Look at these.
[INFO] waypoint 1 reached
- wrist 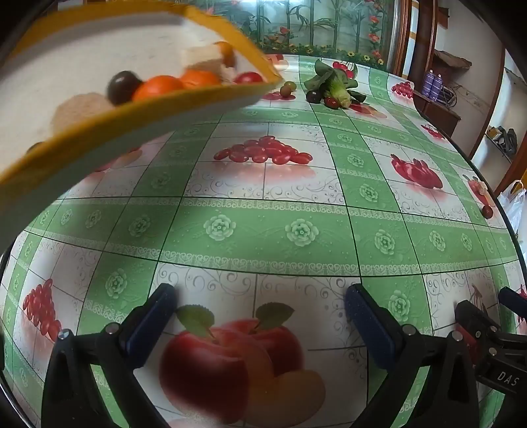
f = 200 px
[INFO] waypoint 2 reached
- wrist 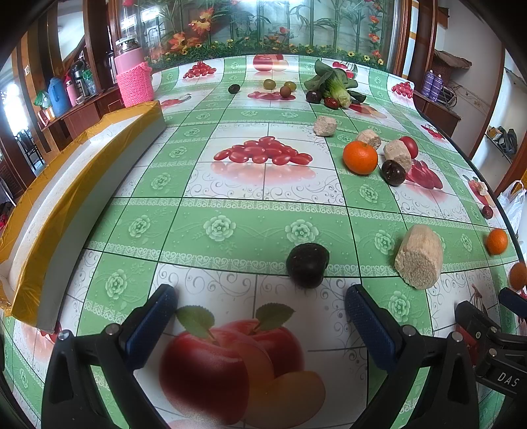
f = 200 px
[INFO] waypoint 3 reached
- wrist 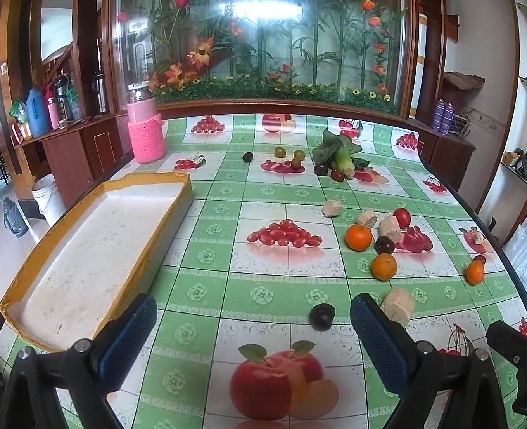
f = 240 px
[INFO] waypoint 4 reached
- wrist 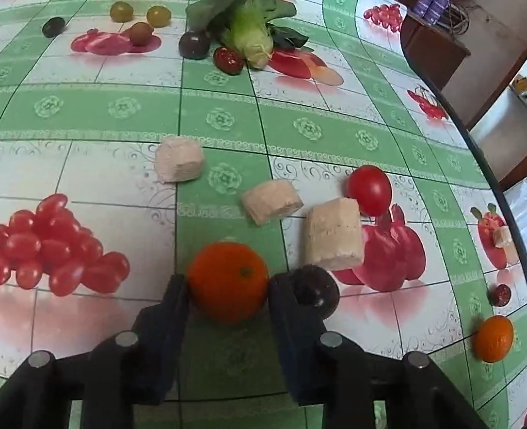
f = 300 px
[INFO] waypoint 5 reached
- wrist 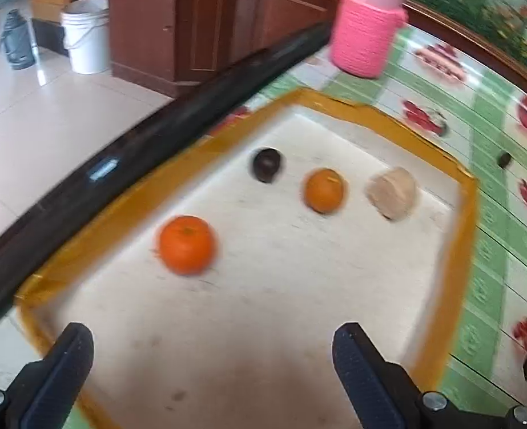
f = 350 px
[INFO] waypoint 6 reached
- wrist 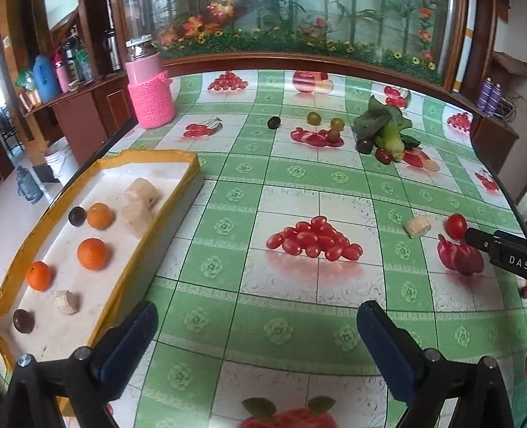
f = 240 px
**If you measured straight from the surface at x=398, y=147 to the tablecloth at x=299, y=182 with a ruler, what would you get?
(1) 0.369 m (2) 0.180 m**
(2)

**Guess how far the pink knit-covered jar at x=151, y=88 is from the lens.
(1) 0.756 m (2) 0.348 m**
(2)

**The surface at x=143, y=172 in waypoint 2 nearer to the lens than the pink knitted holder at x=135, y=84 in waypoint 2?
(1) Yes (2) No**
(1)

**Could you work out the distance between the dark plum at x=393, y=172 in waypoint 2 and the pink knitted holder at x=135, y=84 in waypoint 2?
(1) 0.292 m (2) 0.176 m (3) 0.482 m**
(3)

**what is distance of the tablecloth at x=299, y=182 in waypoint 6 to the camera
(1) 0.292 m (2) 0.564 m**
(1)

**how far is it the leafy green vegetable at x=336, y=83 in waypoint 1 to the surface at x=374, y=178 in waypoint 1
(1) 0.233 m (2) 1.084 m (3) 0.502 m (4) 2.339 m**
(1)

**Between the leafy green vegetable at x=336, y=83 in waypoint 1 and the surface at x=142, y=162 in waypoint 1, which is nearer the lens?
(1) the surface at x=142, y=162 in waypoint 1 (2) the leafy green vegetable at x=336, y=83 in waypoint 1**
(1)

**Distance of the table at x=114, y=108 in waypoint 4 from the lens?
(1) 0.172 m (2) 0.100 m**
(1)

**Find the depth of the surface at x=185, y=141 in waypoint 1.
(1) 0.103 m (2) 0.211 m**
(2)

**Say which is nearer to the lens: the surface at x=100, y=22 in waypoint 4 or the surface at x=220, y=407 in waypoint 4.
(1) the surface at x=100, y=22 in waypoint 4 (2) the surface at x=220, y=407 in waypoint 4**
(2)

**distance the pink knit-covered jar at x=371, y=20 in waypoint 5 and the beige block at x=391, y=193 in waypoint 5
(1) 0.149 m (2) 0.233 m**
(2)

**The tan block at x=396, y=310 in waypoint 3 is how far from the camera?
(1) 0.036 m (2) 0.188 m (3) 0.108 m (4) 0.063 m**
(2)

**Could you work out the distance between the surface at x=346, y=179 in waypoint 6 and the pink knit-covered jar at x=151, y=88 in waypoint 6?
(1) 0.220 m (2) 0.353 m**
(2)

